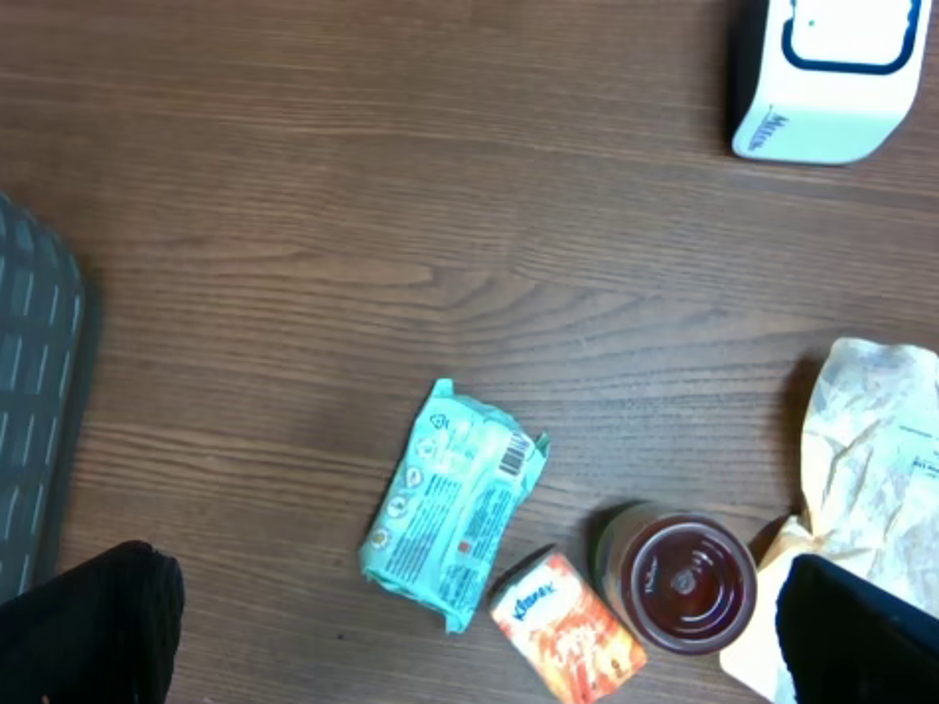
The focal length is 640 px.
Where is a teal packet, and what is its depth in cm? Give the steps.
Position in the image: (468, 470)
Edges: (407, 596), (496, 409)
Size in pixels = sqrt((496 - 407)**2 + (596 - 409)**2) = 207 px
True size ~ 11.3 cm
Distance from the camera = focal length * true size / size in pixels = 640 * 11.3 / 207 = 34.9 cm
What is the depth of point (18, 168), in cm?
41.9
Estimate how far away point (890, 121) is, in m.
0.364
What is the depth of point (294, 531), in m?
0.381
